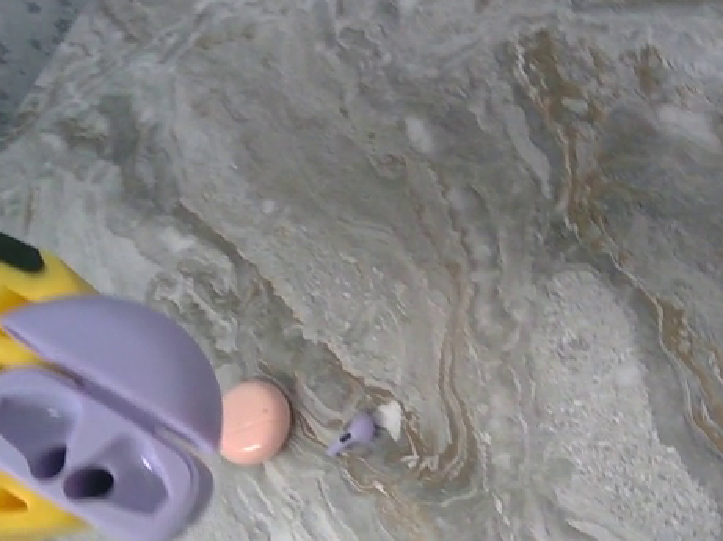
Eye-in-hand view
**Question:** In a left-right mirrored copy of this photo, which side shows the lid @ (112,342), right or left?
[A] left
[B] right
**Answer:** [B] right

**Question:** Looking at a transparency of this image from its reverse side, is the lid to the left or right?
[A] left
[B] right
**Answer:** [B] right

